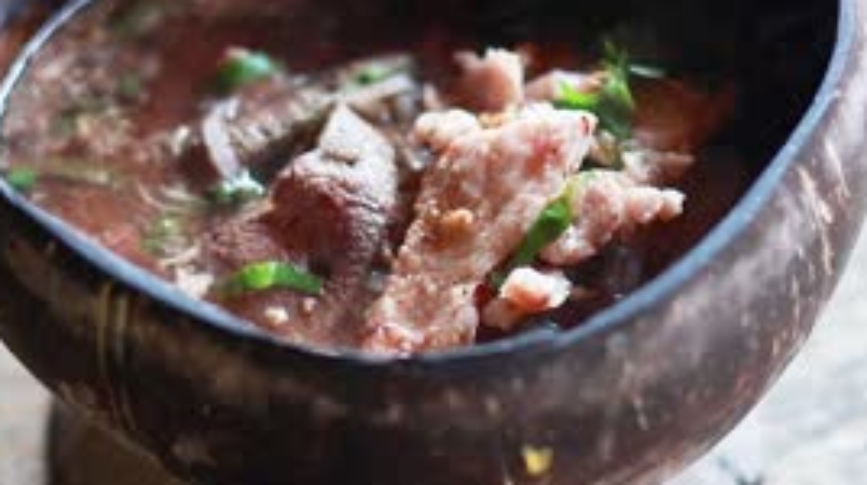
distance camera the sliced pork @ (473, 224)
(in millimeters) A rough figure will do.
approx. 416 mm

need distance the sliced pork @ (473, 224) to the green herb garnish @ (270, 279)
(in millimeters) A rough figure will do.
approx. 29 mm

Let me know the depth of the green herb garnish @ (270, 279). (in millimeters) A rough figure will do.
approx. 418 mm

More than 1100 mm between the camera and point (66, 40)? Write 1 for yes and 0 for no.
0

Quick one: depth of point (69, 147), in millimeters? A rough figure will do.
approx. 455 mm

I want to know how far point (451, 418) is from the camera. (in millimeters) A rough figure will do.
approx. 370 mm

